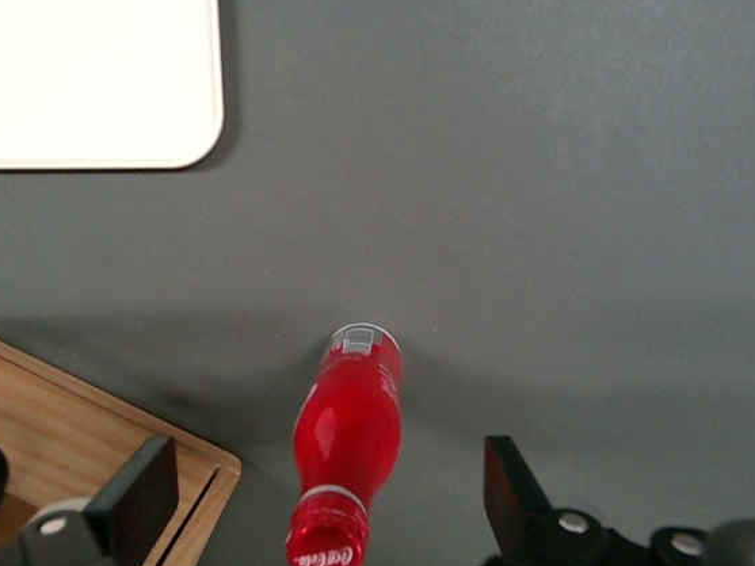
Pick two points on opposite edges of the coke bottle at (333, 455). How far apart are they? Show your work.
Real span: about 4.6 cm
Opposite edges: (293, 453), (396, 459)
Apparent span = sqrt((396 - 293)^2 + (459 - 453)^2) = 103 px
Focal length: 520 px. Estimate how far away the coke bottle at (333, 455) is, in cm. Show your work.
Depth = focal length * real span / apparent span = 520 * 4.6 / 103 = 23.2 cm
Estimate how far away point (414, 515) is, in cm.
38.0
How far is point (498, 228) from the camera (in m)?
0.34
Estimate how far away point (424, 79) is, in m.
0.32
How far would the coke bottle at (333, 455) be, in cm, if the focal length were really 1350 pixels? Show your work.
Depth = focal length * real span / apparent span = 1350 * 4.6 / 103 = 60.3 cm
